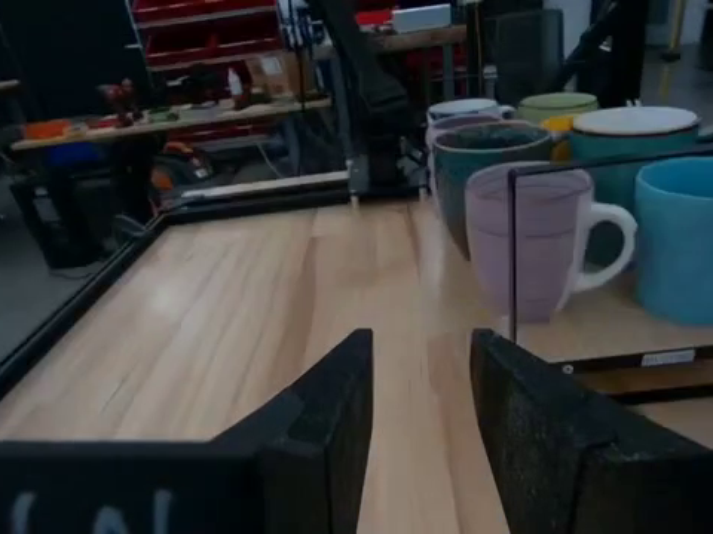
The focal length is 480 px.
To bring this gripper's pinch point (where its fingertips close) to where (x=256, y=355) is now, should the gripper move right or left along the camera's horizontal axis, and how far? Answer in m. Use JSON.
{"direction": "left", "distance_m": 0.108}

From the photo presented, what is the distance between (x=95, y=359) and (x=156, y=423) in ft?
0.440

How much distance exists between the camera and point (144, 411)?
399 mm

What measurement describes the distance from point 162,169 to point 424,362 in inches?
117.42

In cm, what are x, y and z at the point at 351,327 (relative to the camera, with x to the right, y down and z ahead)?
(-0.4, 5.8, 46.2)

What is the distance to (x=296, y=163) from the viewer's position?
3222 mm

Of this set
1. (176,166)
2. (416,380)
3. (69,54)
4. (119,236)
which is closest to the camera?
(416,380)

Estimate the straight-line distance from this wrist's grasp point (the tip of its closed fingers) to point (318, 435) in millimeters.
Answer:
52

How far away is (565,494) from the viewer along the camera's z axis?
0.063 meters

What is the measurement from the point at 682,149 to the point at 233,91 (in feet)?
9.856

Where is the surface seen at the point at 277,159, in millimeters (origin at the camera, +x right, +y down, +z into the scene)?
(-560, -766, 3475)

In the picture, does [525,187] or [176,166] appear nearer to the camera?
[525,187]

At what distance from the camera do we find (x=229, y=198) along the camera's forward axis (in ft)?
2.789

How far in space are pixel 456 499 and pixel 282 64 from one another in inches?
119.71

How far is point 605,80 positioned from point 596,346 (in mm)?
546

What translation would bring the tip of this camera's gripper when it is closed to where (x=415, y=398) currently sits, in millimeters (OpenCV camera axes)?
(28, 81, 257)

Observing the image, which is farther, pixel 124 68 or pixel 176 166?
pixel 124 68

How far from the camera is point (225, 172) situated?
3.401 meters

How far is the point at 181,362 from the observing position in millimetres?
451

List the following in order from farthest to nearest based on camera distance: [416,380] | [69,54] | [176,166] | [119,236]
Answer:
[69,54], [176,166], [119,236], [416,380]

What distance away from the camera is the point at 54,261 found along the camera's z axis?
3.127 m

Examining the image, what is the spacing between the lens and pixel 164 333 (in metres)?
0.499

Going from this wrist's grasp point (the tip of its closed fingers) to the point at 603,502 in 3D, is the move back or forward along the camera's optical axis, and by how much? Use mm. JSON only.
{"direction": "back", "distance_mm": 54}

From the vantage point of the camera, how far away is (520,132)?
44.6cm

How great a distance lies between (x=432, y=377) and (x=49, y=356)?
0.382m

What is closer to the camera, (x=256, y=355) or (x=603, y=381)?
(x=603, y=381)

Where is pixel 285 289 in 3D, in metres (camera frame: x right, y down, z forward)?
(-0.078, 0.026, 0.542)
